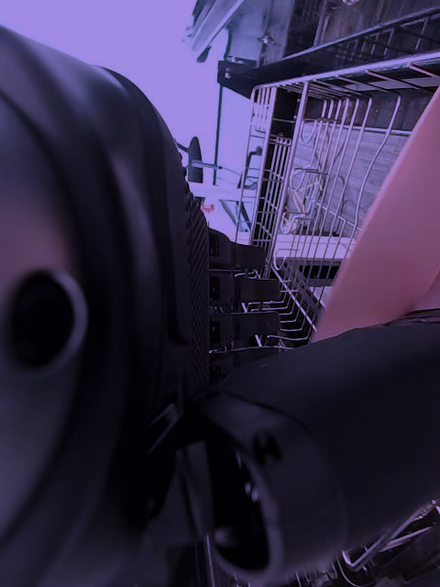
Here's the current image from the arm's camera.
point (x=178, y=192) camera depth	6.5 centimetres
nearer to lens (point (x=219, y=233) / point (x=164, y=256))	point (x=164, y=256)
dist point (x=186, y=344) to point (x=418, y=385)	5.4 centimetres
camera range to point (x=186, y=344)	6.6 centimetres
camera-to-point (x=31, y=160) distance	4.2 centimetres
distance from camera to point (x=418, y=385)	6.2 centimetres
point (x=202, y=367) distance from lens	7.3 centimetres
